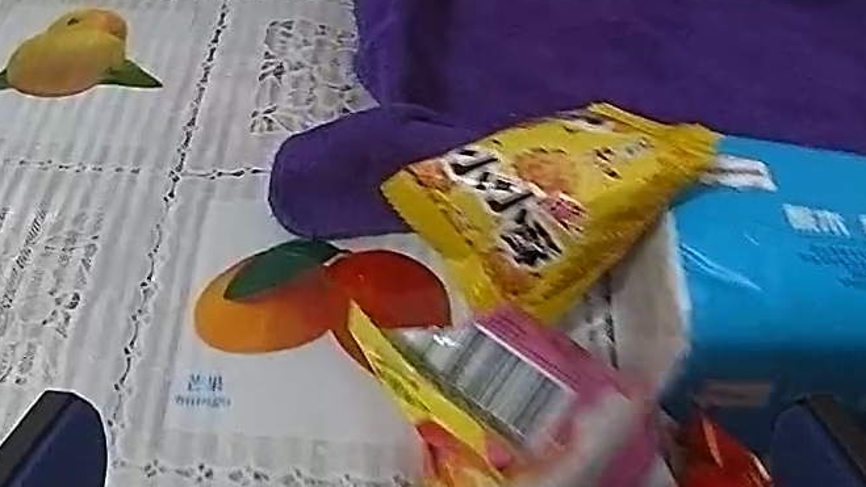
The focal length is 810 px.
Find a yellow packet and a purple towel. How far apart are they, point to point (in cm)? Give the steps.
Yellow packet: pixel (535, 192), depth ~ 21.9 cm
Purple towel: pixel (666, 47), depth ~ 38.9 cm
Gap in the image plane ~ 11.0 cm
Depth gap = 38.9 - 21.9 = 17.0 cm
Distance = sqrt(gap in the image plane**2 + depth gap**2) = sqrt(11.0**2 + 17.0**2) = 20.2 cm
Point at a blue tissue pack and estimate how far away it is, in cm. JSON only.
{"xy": [844, 271], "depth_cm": 21.3}
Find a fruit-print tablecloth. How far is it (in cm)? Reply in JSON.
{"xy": [36, 257], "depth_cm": 25.4}
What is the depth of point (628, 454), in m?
0.158
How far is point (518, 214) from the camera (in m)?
0.221
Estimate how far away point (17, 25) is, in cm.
34.5
